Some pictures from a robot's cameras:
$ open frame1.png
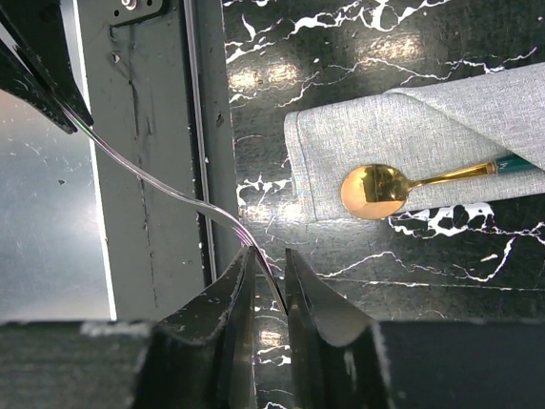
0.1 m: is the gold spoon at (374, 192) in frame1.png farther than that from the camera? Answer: Yep.
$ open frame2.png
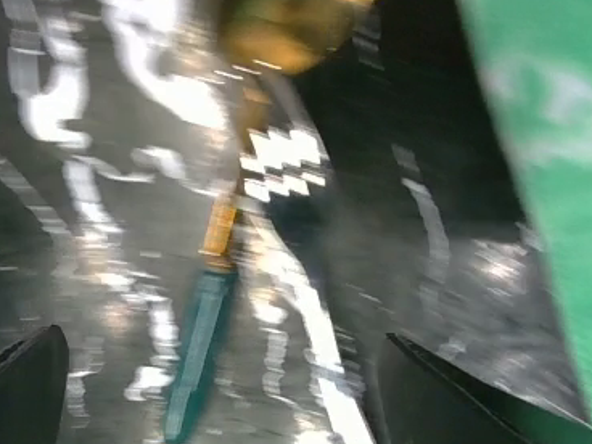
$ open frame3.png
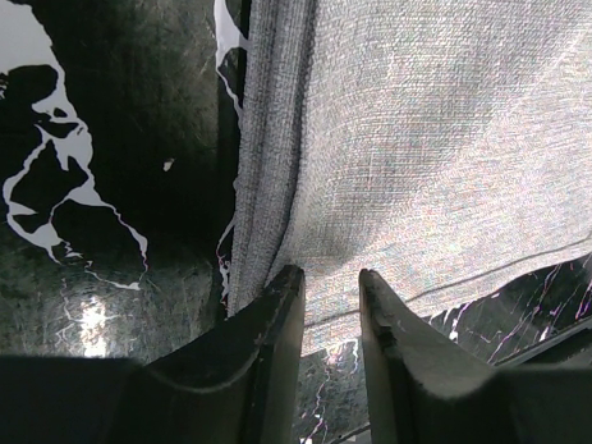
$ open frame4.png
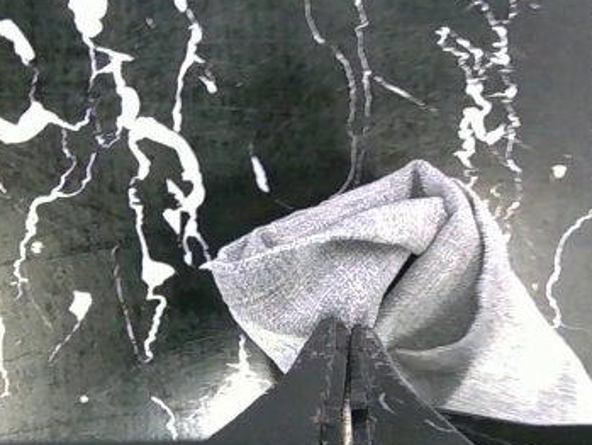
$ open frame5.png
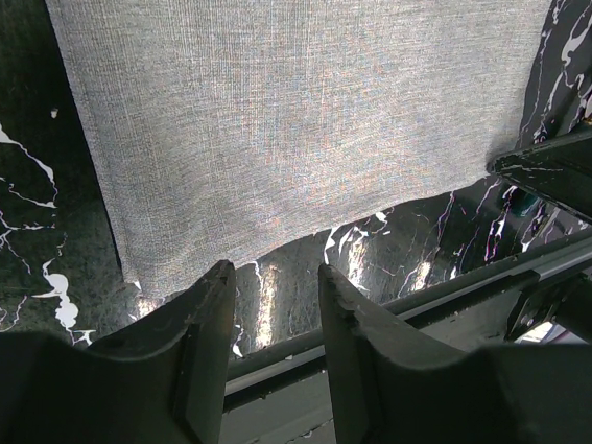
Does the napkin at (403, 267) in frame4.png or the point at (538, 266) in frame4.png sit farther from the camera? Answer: The point at (538, 266) in frame4.png.
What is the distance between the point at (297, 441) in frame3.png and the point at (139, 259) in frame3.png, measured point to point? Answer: 0.130 m.
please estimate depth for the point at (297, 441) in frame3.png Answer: 0.215 m.
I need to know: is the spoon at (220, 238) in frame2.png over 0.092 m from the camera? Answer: Yep.
